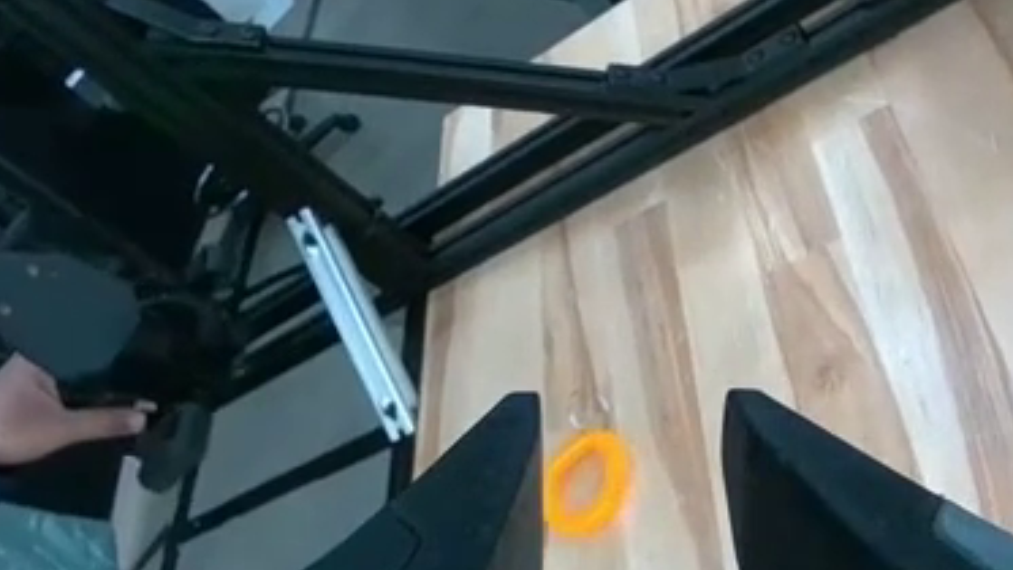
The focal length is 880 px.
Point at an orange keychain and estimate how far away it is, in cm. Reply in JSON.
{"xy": [574, 522], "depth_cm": 42.4}
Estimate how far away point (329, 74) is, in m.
0.471
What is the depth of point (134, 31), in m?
0.448
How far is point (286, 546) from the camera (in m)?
1.982
